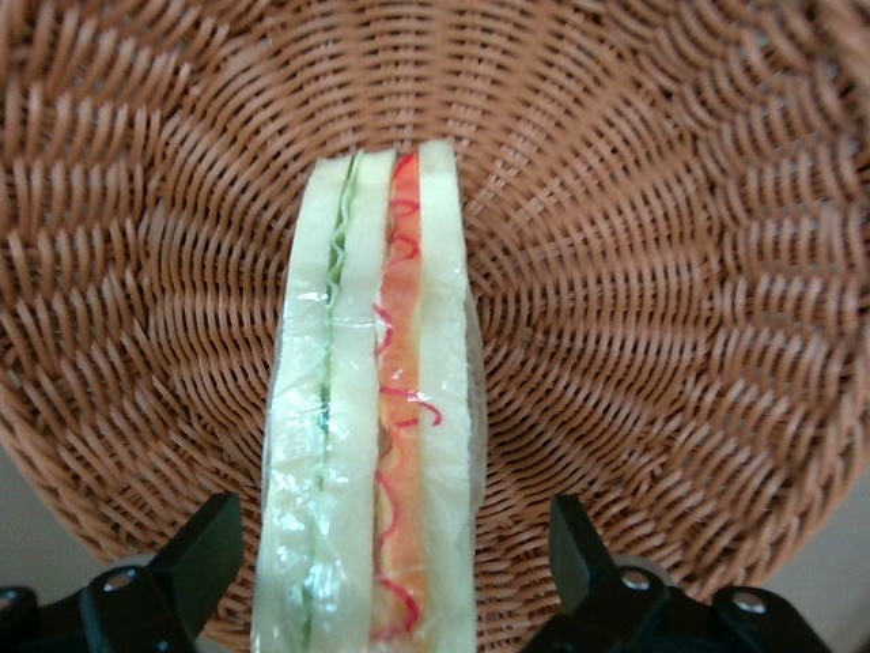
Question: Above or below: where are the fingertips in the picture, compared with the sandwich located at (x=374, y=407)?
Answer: below

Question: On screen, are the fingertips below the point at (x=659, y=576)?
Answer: no

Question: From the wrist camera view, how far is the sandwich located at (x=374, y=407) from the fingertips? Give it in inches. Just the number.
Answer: 2.0

